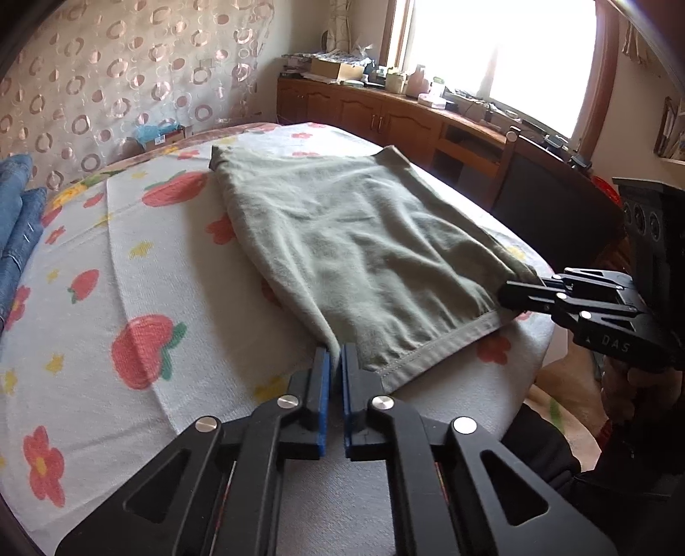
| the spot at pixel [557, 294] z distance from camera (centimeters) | 13.2 |
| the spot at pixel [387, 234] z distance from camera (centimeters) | 19.4 |
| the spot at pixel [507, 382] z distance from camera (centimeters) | 13.1 |
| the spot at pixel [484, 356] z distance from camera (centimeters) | 14.3 |
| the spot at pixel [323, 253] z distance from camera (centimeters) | 17.2 |
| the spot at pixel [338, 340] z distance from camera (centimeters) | 13.4 |
